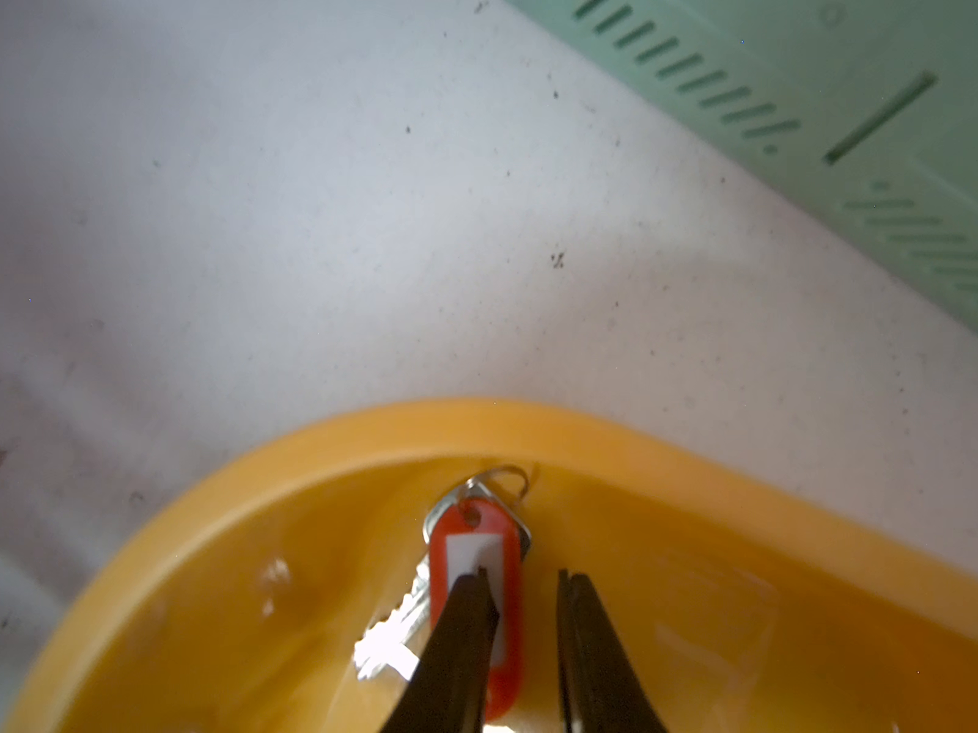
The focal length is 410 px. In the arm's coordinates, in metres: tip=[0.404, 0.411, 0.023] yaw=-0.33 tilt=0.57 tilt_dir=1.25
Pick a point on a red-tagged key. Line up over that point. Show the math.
Red-tagged key: at (468, 548)
Where the gripper would land: (535, 588)
Gap right in the picture ≈ -0.015 m
Gap up in the picture ≈ 0.013 m
Picture right, in the arm's axes = (cos(yaw), sin(yaw)) = (cos(-0.33), sin(-0.33)) = (0.946, -0.324)
Picture up, in the arm's axes = (-sin(yaw), cos(yaw)) = (0.324, 0.946)
Move = gap right × picture right + gap up × picture up = -0.015 × (0.946, -0.324) + 0.013 × (0.324, 0.946) = (-0.010, 0.017) m
Target = tip + move = (0.404, 0.411) + (-0.010, 0.017) = (0.394, 0.428) m
Length of the move = √((-0.010)² + 0.017²) = 0.01972 m
Already lined up (within 0.02 m)? 0.01972 < 0.02, so yes
